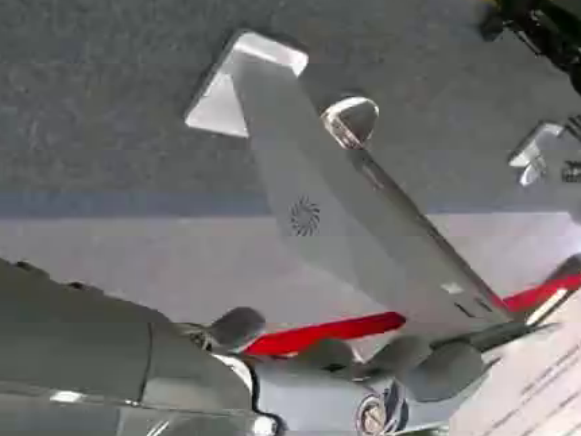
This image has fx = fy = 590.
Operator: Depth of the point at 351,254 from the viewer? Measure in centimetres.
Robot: 130.9 centimetres
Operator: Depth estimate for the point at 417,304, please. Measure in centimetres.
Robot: 121.1 centimetres
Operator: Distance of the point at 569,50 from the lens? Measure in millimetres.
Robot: 1903 millimetres
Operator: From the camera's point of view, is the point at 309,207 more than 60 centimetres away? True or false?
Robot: True
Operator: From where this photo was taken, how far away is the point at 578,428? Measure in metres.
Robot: 6.788 metres
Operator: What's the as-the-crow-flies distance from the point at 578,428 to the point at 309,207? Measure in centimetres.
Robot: 686.5 centimetres
